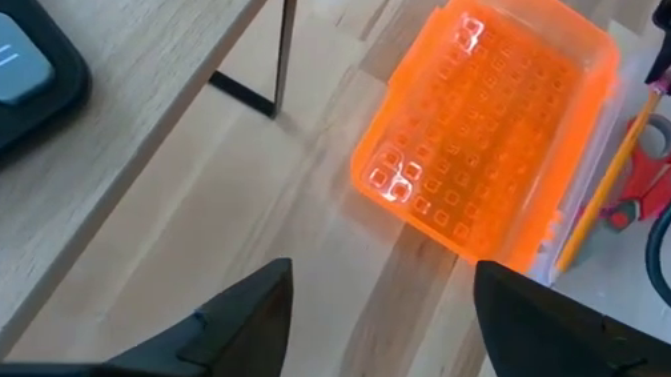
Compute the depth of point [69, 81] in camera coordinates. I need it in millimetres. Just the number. 123
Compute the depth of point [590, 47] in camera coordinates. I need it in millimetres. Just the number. 342
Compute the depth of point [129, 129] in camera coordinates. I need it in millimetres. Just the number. 136
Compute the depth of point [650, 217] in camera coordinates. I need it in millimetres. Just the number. 327
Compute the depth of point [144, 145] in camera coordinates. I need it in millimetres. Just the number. 137
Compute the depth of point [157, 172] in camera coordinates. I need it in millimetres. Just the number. 283
